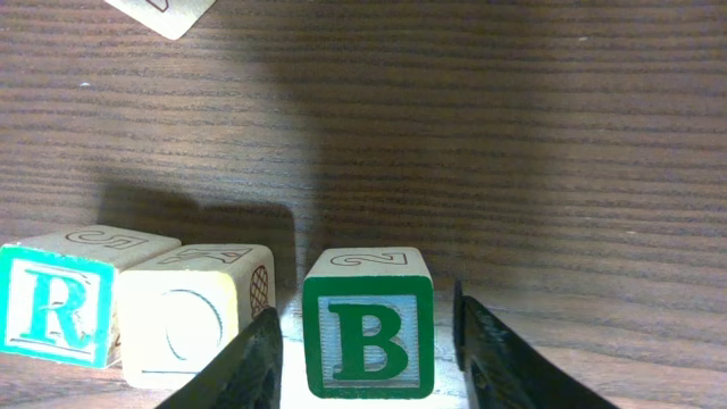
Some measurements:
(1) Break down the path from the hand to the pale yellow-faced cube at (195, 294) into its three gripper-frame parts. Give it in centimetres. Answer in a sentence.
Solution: Reaching the pale yellow-faced cube at (195, 294) means the fingers travel 3.9 cm left, 1.5 cm up and 0.2 cm back.
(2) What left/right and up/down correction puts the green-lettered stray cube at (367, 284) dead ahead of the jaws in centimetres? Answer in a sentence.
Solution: In the plane perpendicular to the gripper's axis, the tool must move to align with the green-lettered stray cube at (367, 284) by 0.2 cm right and 1.9 cm up.
